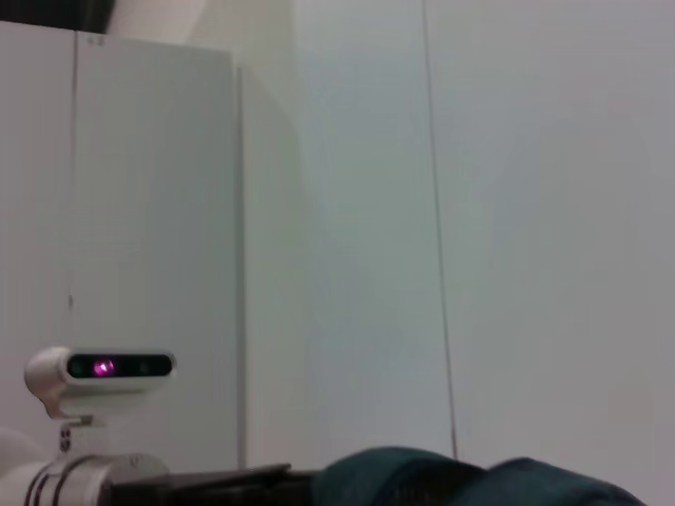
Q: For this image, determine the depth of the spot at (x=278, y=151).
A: I'd estimate 130 cm.
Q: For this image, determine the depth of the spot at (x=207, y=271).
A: I'd estimate 151 cm.
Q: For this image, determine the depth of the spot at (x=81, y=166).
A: I'd estimate 145 cm.
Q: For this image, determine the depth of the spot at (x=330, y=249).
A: I'd estimate 107 cm.
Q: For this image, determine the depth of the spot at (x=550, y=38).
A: I'd estimate 65 cm.
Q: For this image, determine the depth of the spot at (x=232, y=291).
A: I'd estimate 153 cm.
